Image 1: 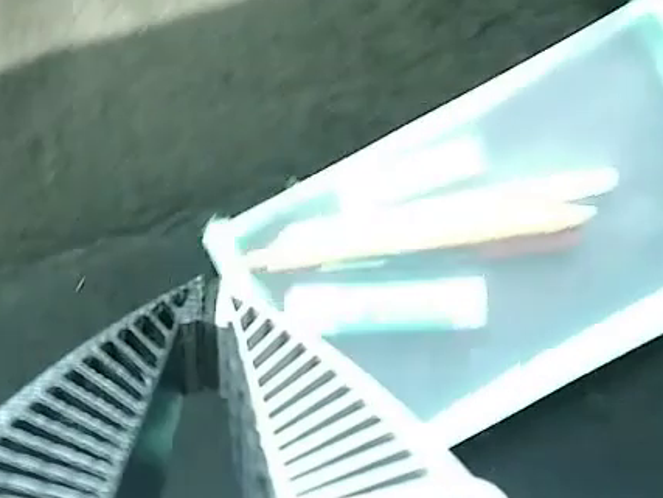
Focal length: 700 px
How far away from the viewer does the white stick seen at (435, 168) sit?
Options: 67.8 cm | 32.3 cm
32.3 cm
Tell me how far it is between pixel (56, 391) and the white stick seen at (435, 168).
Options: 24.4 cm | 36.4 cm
24.4 cm
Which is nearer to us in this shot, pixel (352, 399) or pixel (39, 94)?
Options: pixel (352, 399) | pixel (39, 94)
pixel (352, 399)
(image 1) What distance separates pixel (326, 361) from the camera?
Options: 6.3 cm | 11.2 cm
11.2 cm
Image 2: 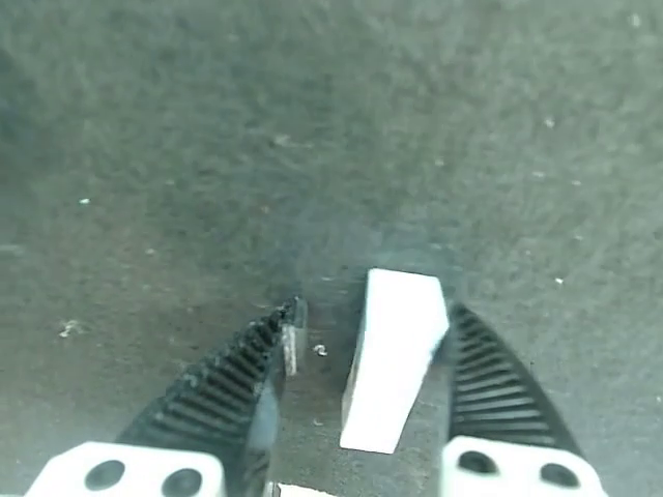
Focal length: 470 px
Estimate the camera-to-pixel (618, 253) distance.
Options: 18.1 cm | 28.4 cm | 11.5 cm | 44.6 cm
11.5 cm
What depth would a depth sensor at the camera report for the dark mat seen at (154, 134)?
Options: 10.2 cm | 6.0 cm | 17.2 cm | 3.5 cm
10.2 cm
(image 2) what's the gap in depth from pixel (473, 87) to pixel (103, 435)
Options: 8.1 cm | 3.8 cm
8.1 cm
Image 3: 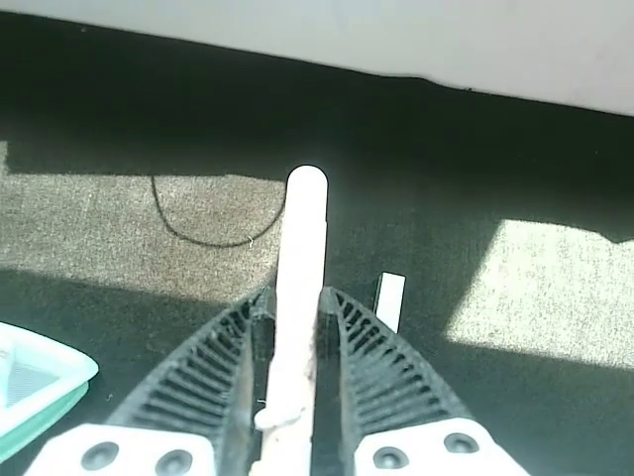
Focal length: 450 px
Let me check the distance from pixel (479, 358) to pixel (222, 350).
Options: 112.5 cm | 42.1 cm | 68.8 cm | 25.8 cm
25.8 cm
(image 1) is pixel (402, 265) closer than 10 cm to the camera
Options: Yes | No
No
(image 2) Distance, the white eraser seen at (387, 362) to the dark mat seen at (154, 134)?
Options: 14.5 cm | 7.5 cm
7.5 cm
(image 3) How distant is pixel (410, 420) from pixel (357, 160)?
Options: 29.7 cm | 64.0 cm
29.7 cm
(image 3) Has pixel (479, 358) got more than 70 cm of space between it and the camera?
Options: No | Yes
No
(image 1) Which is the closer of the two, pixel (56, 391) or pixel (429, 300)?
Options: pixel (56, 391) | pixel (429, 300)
pixel (56, 391)
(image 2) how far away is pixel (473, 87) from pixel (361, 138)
2.5 cm
